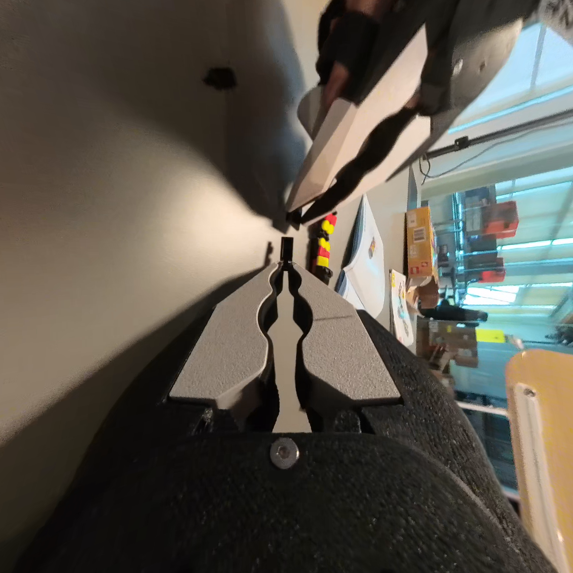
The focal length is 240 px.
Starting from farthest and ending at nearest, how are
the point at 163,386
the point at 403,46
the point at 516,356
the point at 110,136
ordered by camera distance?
1. the point at 516,356
2. the point at 403,46
3. the point at 110,136
4. the point at 163,386

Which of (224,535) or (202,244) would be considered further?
(202,244)

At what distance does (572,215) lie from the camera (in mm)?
3635

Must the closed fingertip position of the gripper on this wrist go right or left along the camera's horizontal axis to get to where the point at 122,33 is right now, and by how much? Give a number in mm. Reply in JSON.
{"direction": "left", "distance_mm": 63}

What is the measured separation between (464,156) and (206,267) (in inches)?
151.79

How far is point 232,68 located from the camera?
13.7cm

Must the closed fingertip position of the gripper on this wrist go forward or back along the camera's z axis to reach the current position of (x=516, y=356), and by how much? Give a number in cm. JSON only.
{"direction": "forward", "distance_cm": 21.8}

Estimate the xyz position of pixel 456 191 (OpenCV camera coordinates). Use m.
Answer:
(2.206, -1.236, 3.126)

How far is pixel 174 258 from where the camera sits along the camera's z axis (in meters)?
0.106

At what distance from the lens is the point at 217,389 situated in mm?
67

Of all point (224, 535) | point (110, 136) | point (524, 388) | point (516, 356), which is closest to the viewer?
point (224, 535)

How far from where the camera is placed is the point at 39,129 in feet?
0.240

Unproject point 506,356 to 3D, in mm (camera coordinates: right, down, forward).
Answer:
(4222, 1352, 4624)

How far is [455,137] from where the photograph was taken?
2.907m

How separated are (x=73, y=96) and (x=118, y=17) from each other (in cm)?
4.1

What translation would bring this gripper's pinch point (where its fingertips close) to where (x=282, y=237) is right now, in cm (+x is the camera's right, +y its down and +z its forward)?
(-0.2, -1.8, 0.1)

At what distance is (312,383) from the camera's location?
7.0 centimetres

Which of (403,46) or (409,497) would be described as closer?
(409,497)

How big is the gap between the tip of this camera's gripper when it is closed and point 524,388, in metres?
0.410

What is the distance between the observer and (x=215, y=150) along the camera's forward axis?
126 millimetres

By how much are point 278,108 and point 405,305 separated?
1.344ft

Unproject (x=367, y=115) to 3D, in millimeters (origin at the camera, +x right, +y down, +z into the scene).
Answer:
(42, -88, 125)

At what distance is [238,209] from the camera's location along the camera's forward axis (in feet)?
0.450

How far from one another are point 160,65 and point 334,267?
7.18 inches

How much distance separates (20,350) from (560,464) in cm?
51.7

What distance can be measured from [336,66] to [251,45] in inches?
2.59

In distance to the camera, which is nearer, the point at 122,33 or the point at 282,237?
the point at 122,33
